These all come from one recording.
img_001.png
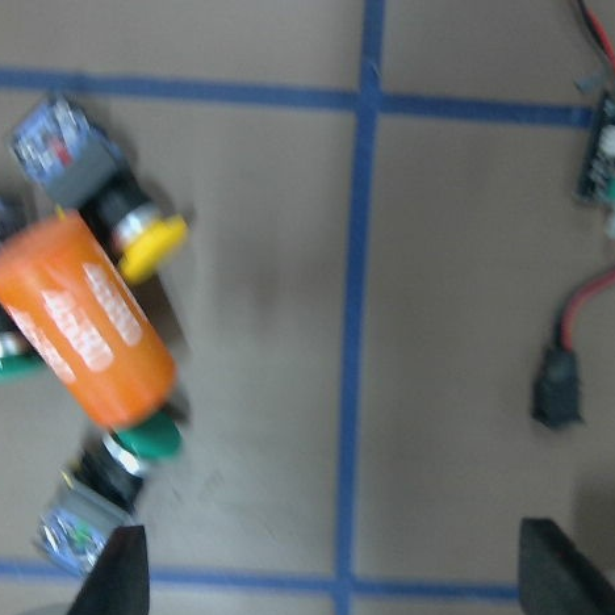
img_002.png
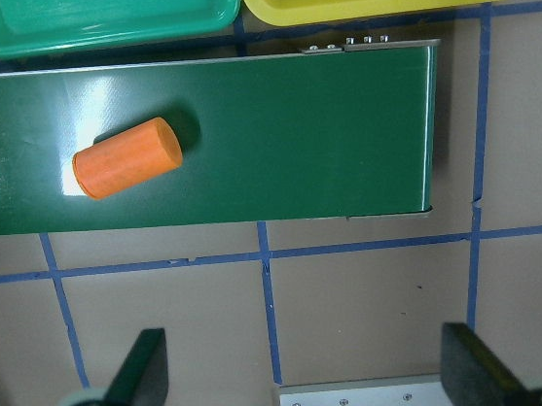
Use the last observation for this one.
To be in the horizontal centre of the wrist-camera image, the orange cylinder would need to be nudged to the right.
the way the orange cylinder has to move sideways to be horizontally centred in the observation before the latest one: right.
